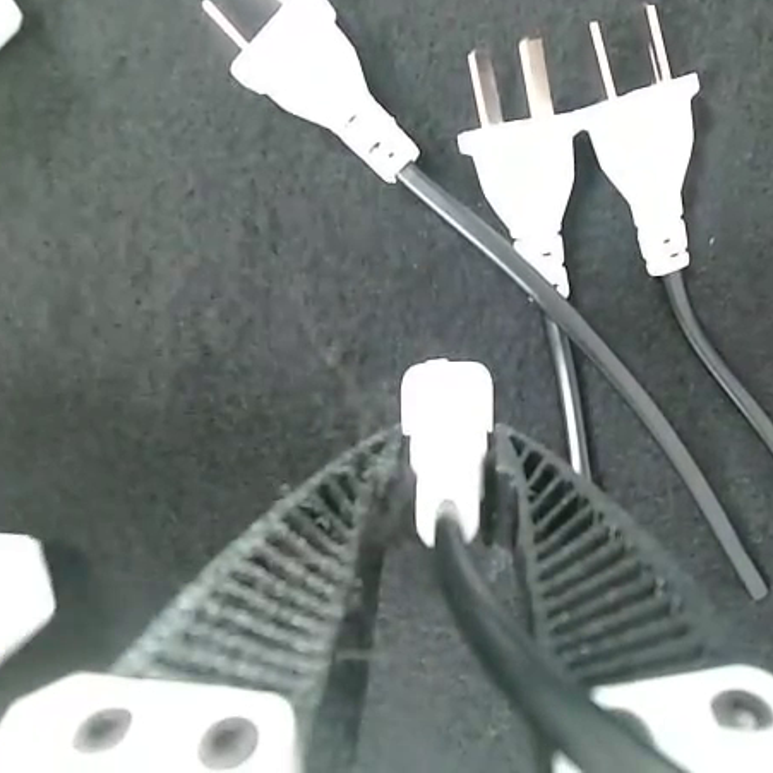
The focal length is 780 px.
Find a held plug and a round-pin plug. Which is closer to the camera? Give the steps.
Held plug: pixel (446, 412), depth: about 12.5 cm
Round-pin plug: pixel (304, 64), depth: about 15.7 cm
Comparison: 12.5 < 15.7
Closer to the camera: held plug
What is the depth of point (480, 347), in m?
0.177
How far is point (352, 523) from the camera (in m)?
0.108
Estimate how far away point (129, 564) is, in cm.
19.3
